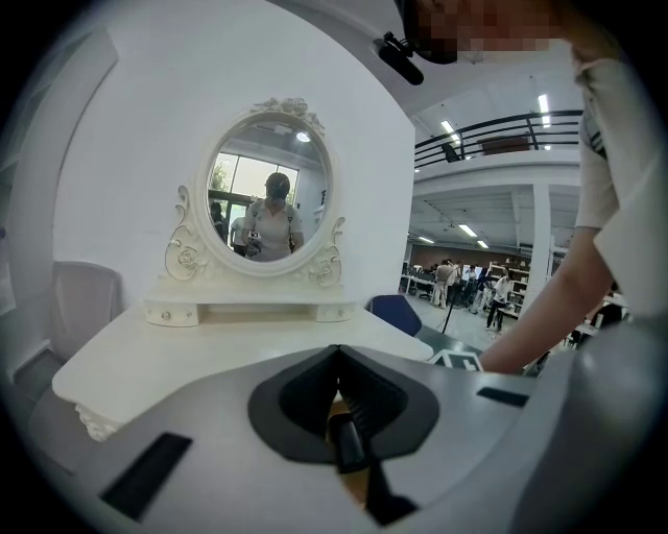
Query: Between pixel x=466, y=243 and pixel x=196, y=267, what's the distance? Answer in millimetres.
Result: It comes to 6851 millimetres.
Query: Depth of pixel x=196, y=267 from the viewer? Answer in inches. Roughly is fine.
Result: About 16 inches.
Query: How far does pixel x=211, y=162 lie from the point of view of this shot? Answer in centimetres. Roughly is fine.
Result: 37 centimetres from the camera.
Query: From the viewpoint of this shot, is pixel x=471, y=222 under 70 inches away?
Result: No
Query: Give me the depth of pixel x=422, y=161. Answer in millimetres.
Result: Around 2682 millimetres.
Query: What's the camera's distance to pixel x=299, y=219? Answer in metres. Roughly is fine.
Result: Depth: 0.58 metres.
